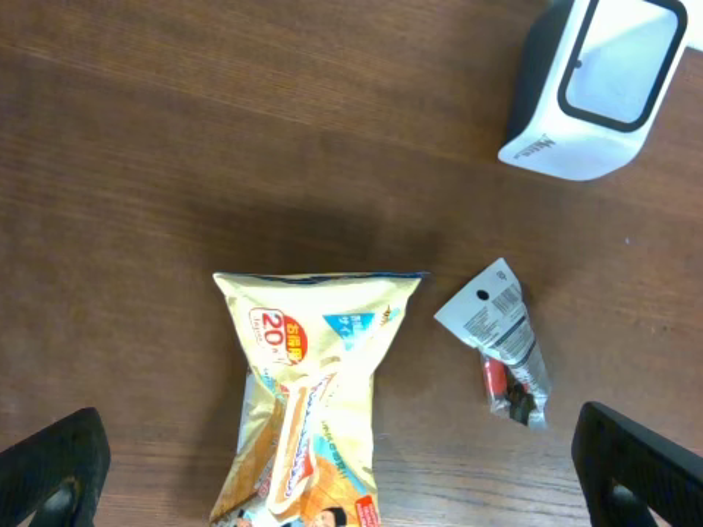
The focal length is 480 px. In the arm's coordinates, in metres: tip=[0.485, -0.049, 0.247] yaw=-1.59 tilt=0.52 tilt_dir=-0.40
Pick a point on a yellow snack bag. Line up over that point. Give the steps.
Yellow snack bag: at (318, 321)
Spot straight below the gripper: (276, 330)
Gap right in the picture: about 0.025 m
Gap up in the picture: about 0.003 m
Picture right, in the arm's axes = (cos(yaw), sin(yaw)) = (cos(-1.59), sin(-1.59)) = (-0.019, -1.000)
Picture up, in the arm's axes = (-sin(yaw), cos(yaw)) = (1.000, -0.019)
Move = gap right * picture right + gap up * picture up = 0.025 * (-0.019, -1.000) + 0.003 * (1.000, -0.019) = (0.003, -0.025) m
Goal = tip + move = (0.485, -0.049) + (0.003, -0.025) = (0.488, -0.074) m
Distance to move = sqrt(0.003^2 + (-0.025)^2) = 0.025 m
Lined up before the move (within 0.02 m)? 0.025 >= 0.02, so no
